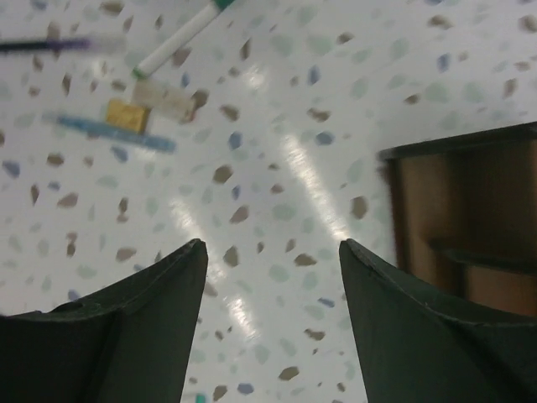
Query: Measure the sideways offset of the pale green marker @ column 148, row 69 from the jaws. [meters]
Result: 0.114m left, approximately.
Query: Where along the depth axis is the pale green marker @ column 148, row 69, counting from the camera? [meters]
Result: I'd estimate 0.297m.
